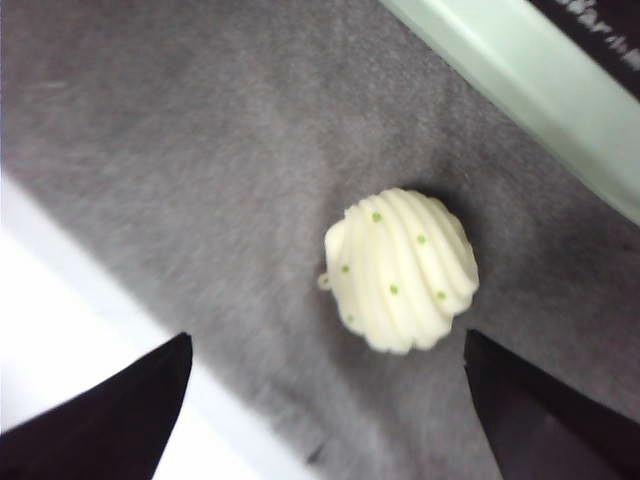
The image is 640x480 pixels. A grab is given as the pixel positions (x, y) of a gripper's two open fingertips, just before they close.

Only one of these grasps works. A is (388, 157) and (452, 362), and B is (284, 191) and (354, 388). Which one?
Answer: A

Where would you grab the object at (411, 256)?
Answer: [[314, 321], [482, 209]]

